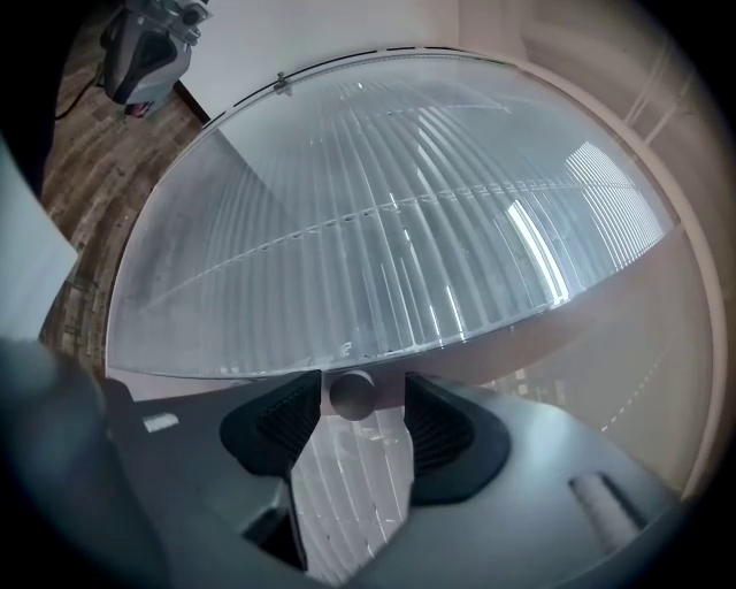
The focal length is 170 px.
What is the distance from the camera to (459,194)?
16.0 cm

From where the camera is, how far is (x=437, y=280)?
13.7 cm

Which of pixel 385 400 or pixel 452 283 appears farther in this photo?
pixel 452 283

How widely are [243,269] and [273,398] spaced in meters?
0.194

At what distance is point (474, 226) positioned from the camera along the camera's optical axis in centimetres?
14.4

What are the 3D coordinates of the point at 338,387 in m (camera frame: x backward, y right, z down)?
(-0.098, -0.015, 0.061)

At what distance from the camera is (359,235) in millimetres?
170

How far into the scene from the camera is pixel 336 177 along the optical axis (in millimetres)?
208

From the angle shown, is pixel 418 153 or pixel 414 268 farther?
pixel 418 153

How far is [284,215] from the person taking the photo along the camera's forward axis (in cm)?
20.7

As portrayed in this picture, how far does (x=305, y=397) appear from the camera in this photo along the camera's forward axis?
7.3cm

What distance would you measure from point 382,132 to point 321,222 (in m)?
0.198

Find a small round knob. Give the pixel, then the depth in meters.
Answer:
(351,395), 0.094 meters

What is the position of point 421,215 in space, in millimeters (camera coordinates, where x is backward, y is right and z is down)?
(-161, 58, -73)

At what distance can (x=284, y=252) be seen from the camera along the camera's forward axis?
185 millimetres

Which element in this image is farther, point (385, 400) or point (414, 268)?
point (414, 268)

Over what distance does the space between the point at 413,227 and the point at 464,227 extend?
0.049m

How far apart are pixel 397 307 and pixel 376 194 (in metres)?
0.131
